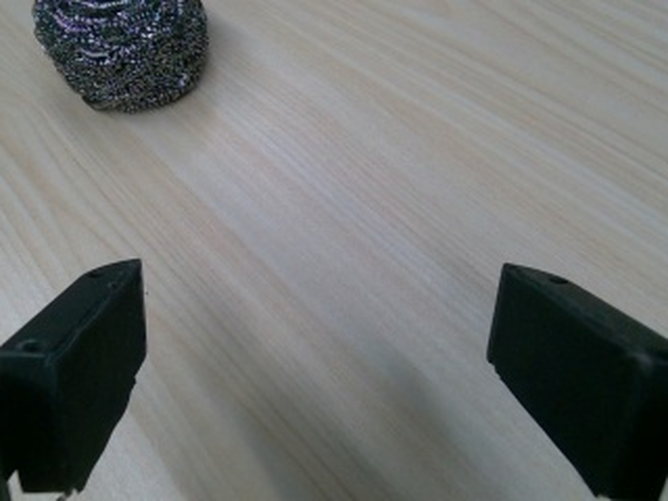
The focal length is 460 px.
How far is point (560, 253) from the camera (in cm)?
13.7
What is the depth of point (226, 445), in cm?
12.2
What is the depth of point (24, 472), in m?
0.065
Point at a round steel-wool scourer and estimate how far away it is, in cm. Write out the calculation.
Pixel: (128, 46)
Opposite edges: (49, 56), (205, 56)
Apparent span = 205 - 49 = 156 px
True span ≈ 5.4 cm
Depth = focal length * true span / apparent span = 460 * 5.4 / 156 = 15.9 cm
